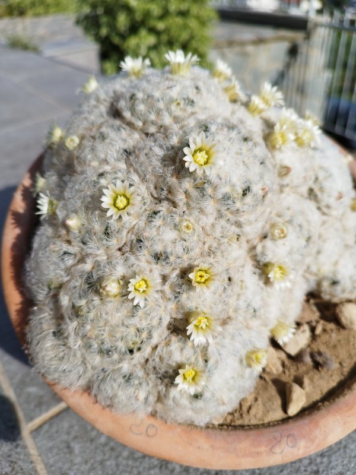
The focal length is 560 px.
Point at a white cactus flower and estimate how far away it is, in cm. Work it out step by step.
Location: (202, 154)
Endpoints: (197, 135), (206, 174)
Span in pixels = sqrt((206 - 197)^2 + (174 - 135)^2) = 40 px
Real span ≈ 1.9 cm
Distance from the camera = focal length * real span / span in pixels = 560 * 1.9 / 40 = 26.6 cm
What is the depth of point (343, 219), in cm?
31.5
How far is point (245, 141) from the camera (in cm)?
27.5
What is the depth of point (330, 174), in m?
0.308
